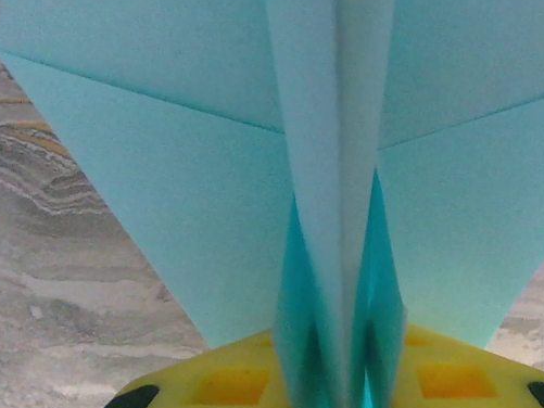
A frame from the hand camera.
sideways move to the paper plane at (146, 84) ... Left: 34 mm
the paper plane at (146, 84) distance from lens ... 73 mm
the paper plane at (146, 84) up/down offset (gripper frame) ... Up: 55 mm
